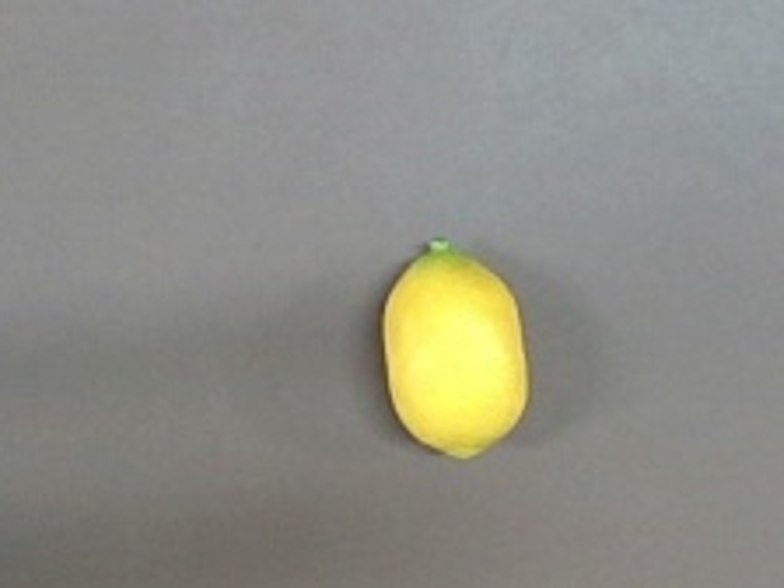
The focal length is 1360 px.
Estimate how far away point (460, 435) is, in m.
0.566
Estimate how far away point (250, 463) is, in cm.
61.9
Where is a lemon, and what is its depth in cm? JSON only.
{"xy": [453, 351], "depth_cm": 55.3}
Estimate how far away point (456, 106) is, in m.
0.598
